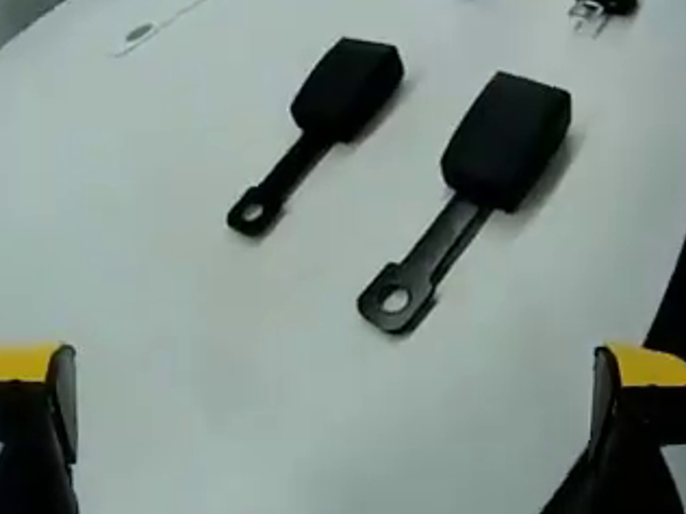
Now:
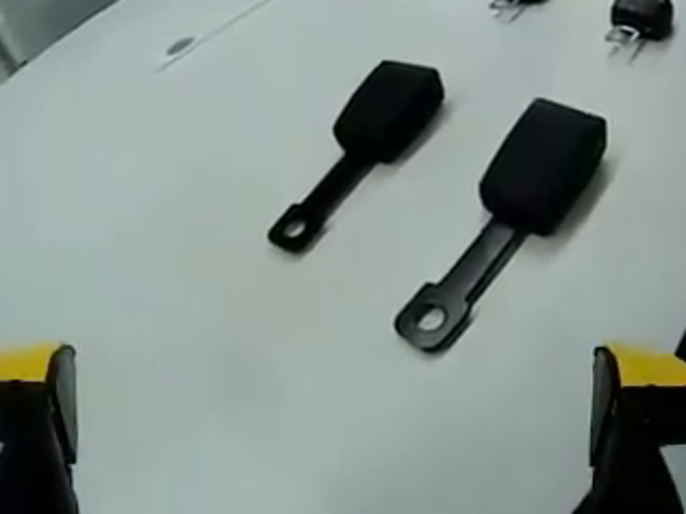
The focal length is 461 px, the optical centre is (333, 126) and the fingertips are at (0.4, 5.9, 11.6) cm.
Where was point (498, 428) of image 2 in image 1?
[467, 412]
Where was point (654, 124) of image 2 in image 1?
[619, 98]
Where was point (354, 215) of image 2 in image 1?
[313, 196]
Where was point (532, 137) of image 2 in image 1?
[495, 112]
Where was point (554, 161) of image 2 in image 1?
[518, 136]
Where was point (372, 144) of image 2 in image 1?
[330, 123]
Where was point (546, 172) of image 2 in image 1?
[509, 148]
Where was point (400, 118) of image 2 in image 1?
[358, 96]
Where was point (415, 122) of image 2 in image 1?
[374, 100]
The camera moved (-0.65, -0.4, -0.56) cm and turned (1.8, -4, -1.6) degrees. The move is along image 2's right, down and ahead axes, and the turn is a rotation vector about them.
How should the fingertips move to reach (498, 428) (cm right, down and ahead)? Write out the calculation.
In image 1: (467, 412)
Lens distortion: too large to triangulate
Estimated depth ≈ 15.3 cm
Right of the camera ≈ 6.8 cm
Down from the camera ≈ 12.6 cm
Offset = (right, down, depth) - fingertips = (6.8, 12.6, 15.3) - (0.4, 5.9, 11.6) = (6.4, 6.7, 3.7) cm
Would the fingertips close on that exact spot? no
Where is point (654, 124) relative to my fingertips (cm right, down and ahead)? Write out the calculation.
In image 1: (619, 98)
Lens distortion: too large to triangulate
Estimated depth ≈ 24.6 cm
Right of the camera ≈ 20.7 cm
Down from the camera ≈ -0.1 cm
Offset = (right, down, depth) - fingertips = (20.7, -0.1, 24.6) - (0.4, 5.9, 11.6) = (20.3, -6.0, 13.0) cm
Would the fingertips close on that exact spot? no
